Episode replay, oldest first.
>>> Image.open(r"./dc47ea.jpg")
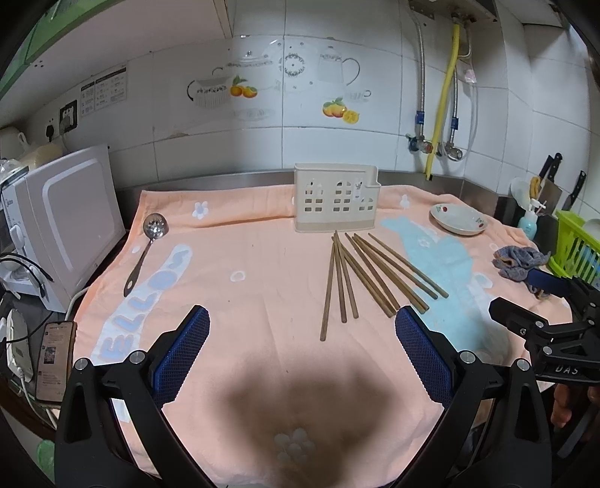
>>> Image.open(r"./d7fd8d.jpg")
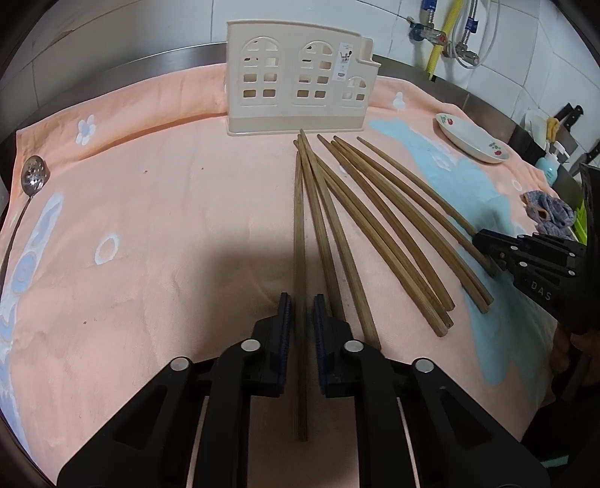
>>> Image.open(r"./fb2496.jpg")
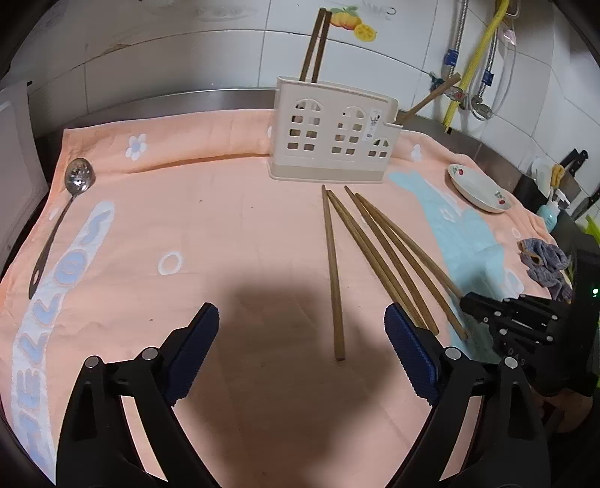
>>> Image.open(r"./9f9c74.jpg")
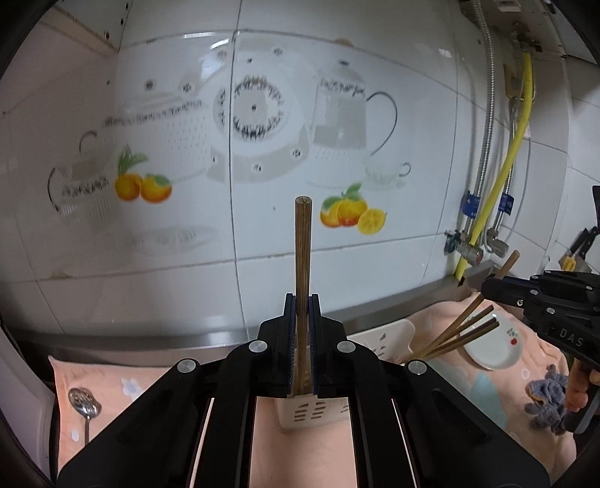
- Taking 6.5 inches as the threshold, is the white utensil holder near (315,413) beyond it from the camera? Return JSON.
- {"value": true}
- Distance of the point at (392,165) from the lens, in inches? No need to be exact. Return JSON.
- {"value_in": 11}
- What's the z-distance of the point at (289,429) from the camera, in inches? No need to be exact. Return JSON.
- {"value_in": 10}
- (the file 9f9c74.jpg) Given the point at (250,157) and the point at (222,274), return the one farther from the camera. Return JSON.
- {"value": "point at (222,274)"}
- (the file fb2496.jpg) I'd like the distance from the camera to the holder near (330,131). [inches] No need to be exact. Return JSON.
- {"value_in": 11}
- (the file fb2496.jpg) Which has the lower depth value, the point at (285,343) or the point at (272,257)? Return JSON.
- {"value": "point at (285,343)"}
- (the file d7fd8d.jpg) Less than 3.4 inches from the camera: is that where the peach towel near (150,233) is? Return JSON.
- {"value": false}
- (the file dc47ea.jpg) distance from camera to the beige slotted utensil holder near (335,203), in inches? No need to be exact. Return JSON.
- {"value_in": 19}
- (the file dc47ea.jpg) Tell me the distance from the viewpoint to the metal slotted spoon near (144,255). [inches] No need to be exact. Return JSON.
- {"value_in": 16}
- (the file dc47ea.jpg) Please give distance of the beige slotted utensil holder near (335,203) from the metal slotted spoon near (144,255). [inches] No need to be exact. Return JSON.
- {"value_in": 17}
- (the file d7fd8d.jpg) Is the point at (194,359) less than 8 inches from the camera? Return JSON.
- {"value": true}
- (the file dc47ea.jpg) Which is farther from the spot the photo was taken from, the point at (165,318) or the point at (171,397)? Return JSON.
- {"value": "point at (165,318)"}
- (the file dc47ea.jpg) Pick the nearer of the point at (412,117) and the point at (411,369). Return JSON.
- {"value": "point at (411,369)"}
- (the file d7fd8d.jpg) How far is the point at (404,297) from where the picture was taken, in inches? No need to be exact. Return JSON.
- {"value_in": 5}
